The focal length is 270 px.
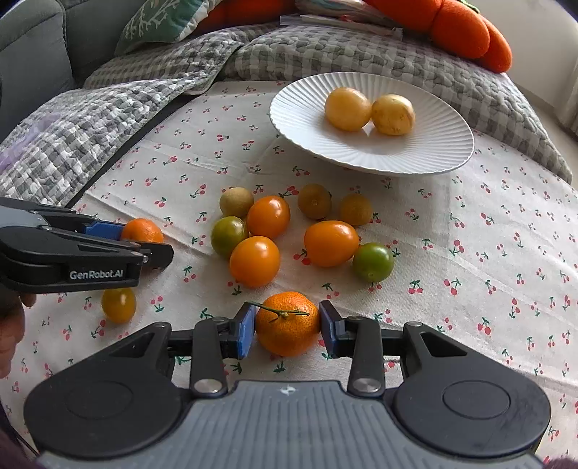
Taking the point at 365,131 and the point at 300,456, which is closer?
the point at 300,456

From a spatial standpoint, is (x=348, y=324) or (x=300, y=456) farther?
(x=348, y=324)

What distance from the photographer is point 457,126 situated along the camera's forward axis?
0.23m

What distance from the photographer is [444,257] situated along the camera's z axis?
0.608 ft

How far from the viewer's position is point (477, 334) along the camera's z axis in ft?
0.50

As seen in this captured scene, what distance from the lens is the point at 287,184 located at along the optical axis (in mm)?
242

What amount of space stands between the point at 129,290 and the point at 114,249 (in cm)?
6.5

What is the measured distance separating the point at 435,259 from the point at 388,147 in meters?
0.13

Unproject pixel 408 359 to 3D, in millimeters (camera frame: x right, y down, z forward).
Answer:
(41, 38, 76)

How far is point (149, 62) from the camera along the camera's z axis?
0.41m

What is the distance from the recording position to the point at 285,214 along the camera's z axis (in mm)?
197

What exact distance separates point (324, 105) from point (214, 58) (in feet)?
0.78

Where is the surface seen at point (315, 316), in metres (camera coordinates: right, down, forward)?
(0.015, 0.036, 0.132)

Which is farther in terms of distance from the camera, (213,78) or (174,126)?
(213,78)

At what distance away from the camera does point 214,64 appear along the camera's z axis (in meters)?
0.36

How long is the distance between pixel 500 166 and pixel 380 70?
20.8 centimetres

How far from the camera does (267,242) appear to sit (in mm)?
178

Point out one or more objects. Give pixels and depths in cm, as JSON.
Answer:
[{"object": "white ribbed plate", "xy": [426, 150], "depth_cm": 22.8}, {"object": "small yellow tomato", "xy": [118, 305], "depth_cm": 16.4}]
